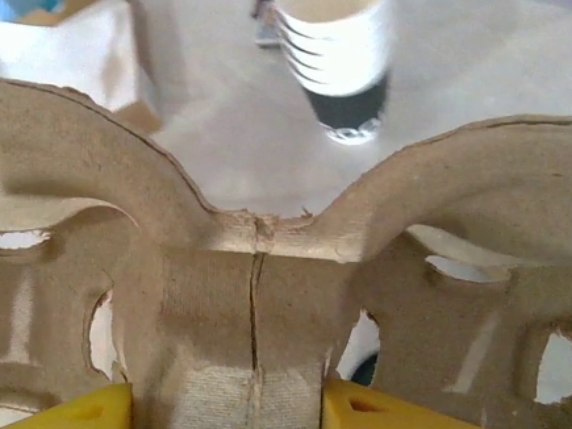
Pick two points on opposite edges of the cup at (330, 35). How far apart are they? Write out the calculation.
Real size ≈ 8.7 cm
Endpoints: (279, 32), (394, 40)
Apparent size = √((394 − 279)² + (40 − 32)²) = 115 px
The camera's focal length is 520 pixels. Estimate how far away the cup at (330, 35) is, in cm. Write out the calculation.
Distance from the camera = focal length × real size ÷ apparent size = 520 × 8.7 ÷ 115 = 39.3 cm
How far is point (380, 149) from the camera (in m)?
0.493
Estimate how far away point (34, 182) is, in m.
0.079
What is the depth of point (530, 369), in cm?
10.9
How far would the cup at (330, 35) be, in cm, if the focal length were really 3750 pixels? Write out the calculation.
Distance from the camera = focal length × real size ÷ apparent size = 3750 × 8.7 ÷ 115 = 283.7 cm
